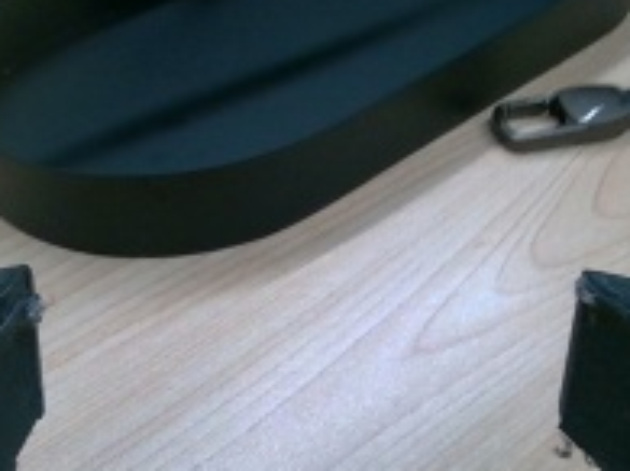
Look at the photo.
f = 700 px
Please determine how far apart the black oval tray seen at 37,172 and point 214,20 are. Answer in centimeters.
13.7
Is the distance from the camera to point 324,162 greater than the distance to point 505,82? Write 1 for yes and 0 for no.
0
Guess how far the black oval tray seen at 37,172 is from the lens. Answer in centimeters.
18.2
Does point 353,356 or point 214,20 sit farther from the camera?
point 214,20
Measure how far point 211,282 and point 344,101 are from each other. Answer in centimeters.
9.4
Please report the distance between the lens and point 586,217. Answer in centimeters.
21.2
